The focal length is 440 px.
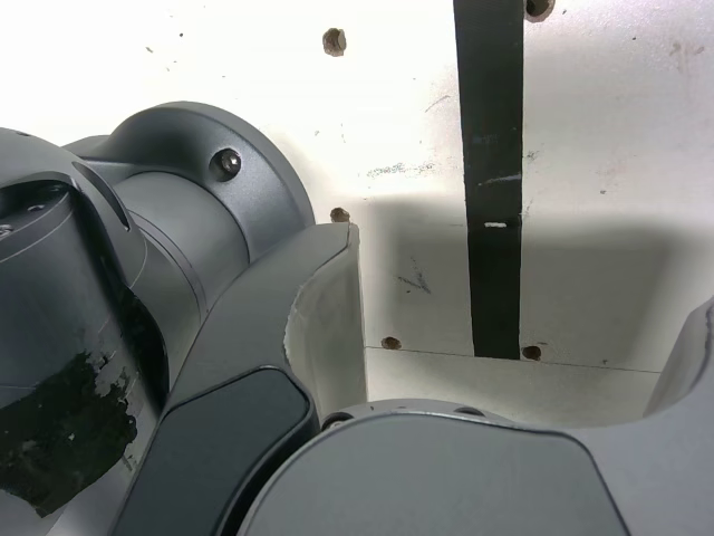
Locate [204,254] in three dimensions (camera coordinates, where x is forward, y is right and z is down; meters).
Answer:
(0.158, -0.054, -0.005)

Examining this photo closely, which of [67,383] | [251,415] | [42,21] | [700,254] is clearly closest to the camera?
[251,415]

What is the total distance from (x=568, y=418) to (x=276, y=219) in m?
0.166

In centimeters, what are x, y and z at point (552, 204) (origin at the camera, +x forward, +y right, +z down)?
(15.5, 7.1, -2.3)

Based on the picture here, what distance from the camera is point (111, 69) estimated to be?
0.180 meters

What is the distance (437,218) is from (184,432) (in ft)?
0.425

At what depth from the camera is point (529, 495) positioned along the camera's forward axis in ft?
0.165

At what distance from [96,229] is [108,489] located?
7.2cm

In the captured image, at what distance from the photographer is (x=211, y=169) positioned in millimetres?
169

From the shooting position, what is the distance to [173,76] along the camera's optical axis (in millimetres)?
173

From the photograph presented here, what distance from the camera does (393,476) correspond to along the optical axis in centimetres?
5.4

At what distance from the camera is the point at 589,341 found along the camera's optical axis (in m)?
0.181

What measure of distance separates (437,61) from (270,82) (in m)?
0.062

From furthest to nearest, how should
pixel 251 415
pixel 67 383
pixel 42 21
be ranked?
pixel 42 21
pixel 67 383
pixel 251 415

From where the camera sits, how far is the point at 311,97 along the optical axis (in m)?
0.161

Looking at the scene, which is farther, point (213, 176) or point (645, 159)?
point (213, 176)

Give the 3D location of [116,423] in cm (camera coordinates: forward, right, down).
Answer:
(11.9, -6.5, 4.3)

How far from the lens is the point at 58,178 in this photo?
0.336 ft

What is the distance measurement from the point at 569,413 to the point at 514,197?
4.55 inches

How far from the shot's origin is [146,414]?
13.0cm

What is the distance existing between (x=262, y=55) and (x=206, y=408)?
0.134 metres

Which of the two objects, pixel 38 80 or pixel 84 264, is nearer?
pixel 84 264

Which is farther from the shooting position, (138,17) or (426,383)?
(426,383)
